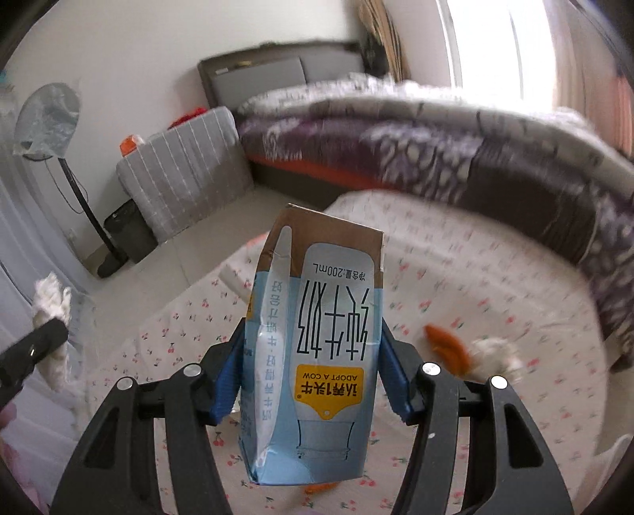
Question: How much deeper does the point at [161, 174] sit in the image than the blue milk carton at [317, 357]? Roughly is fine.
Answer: About 890 mm.

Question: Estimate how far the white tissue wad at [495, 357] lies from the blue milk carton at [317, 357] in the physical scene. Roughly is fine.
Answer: About 184 mm apart.

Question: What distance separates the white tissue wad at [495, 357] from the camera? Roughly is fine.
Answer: Roughly 162 mm.

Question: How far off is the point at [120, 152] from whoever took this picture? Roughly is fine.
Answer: Maybe 1089 mm.

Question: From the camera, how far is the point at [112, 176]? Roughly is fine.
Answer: Looks like 1129 mm.

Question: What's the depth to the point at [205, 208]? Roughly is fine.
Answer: About 1211 mm from the camera.

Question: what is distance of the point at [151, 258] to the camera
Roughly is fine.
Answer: 1066 mm.

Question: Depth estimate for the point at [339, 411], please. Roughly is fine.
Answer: Estimated at 88 mm.

